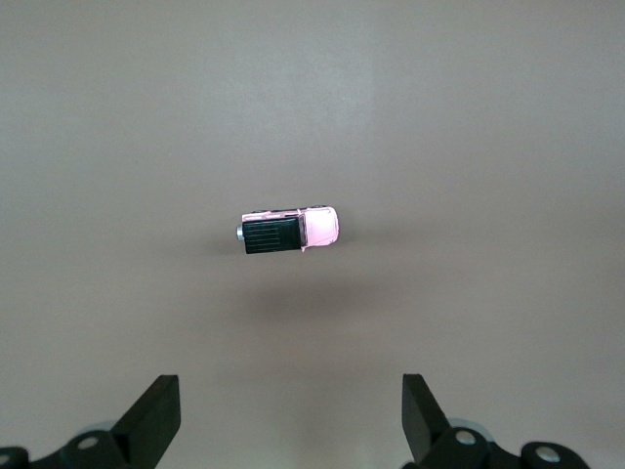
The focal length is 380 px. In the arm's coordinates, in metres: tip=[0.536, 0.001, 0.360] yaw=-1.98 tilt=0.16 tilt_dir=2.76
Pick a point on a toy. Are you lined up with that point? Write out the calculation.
Toy: pixel (291, 229)
Where the gripper would land: (305, 225)
Error right in the picture ≈ -0.018 m
Error up in the picture ≈ -0.001 m
Picture right, in the arm's axes = (cos(yaw), sin(yaw)) = (cos(-1.98), sin(-1.98)) = (-0.398, -0.917)
Picture up, in the arm's axes = (-sin(yaw), cos(yaw)) = (0.917, -0.398)
Move = error right × picture right + error up × picture up = -0.018 × (-0.398, -0.917) + (-0.001) × (0.917, -0.398) = (0.006, 0.017) m
Target = tip + move = (0.536, 0.001) + (0.006, 0.017) = (0.542, 0.018) m
Distance to move = √(0.006² + 0.017²) = 0.018 m
Lined up (within 0.02 m)? 0.018 < 0.02, so yes
